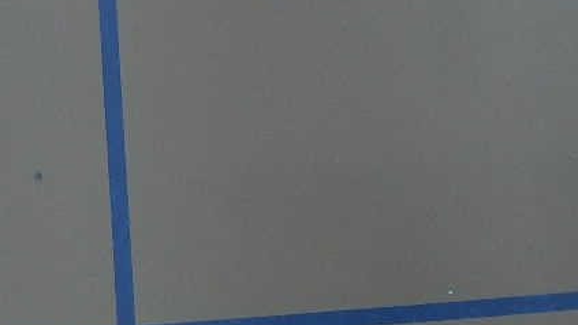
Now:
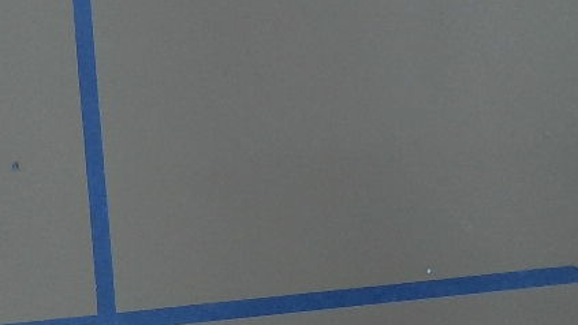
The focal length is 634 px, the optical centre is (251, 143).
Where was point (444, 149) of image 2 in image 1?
[470, 170]
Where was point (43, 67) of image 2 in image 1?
[67, 77]
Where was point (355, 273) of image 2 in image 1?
[377, 293]
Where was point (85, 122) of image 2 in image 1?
[109, 133]
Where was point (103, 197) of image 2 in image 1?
[125, 209]
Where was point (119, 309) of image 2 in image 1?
[139, 322]
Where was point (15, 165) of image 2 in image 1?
[38, 176]
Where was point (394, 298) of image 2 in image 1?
[415, 318]
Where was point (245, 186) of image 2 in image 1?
[268, 202]
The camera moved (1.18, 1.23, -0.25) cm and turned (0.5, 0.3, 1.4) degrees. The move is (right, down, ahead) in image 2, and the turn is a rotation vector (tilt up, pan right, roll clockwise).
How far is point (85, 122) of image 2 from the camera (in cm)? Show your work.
Same point in image 1: (109, 133)
Lens distortion: small
Without the rotation = (109, 133) rotated by (-0.5, -0.3, -1.4) degrees = (105, 142)
Parallax in x = 105 - 85 = 20 px
Pixels from centre = 105 - 251 = -146 px
Depth = (focal length × move right - pixels from centre × move ahead) / parallax = (634 × 1.18 - (-146) × (-0.25)) / 20 = (748.12 - 36.5) / 20 = 711.62 / 20 = 35.6 cm
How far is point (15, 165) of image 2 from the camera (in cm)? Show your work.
Same point in image 1: (38, 176)
Lens distortion: small
Without the rotation = (38, 176) rotated by (-0.5, -0.3, -1.4) degrees = (35, 187)
Parallax in y = 187 - 165 = 22 px
Pixels from centre = 187 - 143 = 44 px
Depth = (focal length × move down - pixels from centre × move ahead) / parallax = (634 × 1.23 - 44 × (-0.25)) / 22 = (779.82 - (-11)) / 22 = 790.82 / 22 = 35.9 cm
